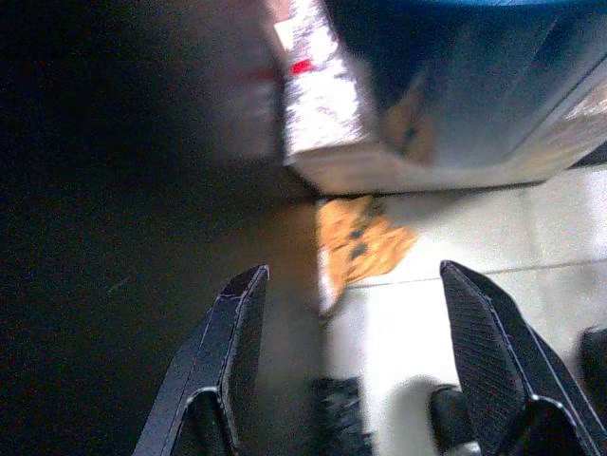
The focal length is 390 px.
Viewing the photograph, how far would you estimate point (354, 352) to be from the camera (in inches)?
26.44

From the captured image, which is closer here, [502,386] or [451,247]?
[502,386]

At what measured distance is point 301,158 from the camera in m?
0.527

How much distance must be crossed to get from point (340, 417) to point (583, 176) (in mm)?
572

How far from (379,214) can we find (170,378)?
0.650 meters

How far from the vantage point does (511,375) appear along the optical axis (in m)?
0.072

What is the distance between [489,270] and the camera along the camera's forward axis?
652mm

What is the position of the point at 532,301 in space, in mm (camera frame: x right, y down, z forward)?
(366, 122, 626)

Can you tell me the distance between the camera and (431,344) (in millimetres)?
645

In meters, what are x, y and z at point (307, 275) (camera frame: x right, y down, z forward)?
(0.001, 0.075, 0.606)

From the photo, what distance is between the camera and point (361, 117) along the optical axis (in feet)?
1.291

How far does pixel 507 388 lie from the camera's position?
0.072 metres

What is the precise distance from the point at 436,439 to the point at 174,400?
2.052 ft

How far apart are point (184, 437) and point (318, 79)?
19.77 inches

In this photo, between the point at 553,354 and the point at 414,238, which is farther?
the point at 414,238

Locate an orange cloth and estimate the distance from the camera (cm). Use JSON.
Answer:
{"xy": [360, 242], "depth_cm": 68.0}

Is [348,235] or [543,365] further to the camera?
[348,235]

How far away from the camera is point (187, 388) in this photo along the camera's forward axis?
7.0 cm
